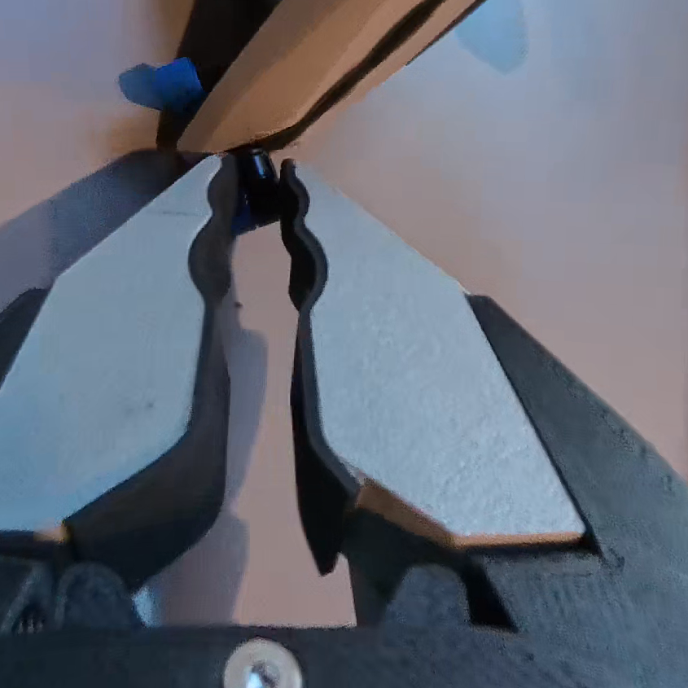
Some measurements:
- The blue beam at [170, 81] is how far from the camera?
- Estimated at 0.142 m.
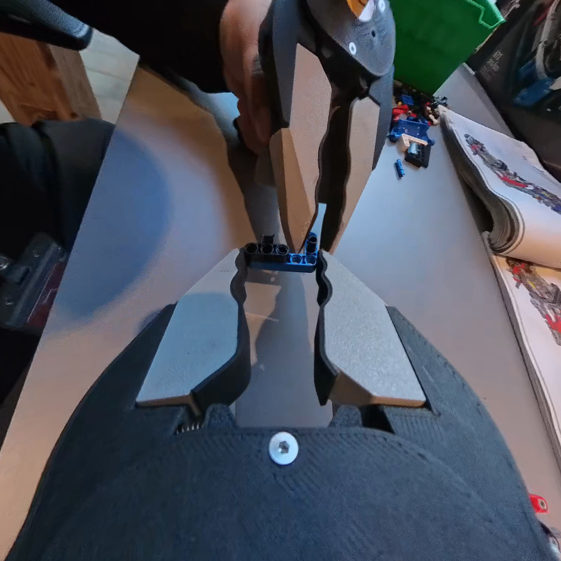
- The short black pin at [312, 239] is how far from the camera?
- Estimated at 0.141 m.
